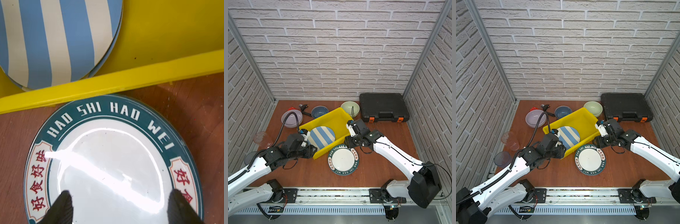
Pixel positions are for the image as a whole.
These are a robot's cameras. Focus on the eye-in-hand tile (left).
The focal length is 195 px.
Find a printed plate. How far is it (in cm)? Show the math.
Position in the image: (114, 176)
Edges: (24, 181), (199, 181)
Span in pixels = 199 - 24 = 175 px
Actual span: about 19.9 cm
Distance from the camera = focal length * actual span / span in pixels = 195 * 19.9 / 175 = 22.2 cm
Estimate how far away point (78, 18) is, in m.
0.25
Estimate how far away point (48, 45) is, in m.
0.26
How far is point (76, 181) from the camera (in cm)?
24.1
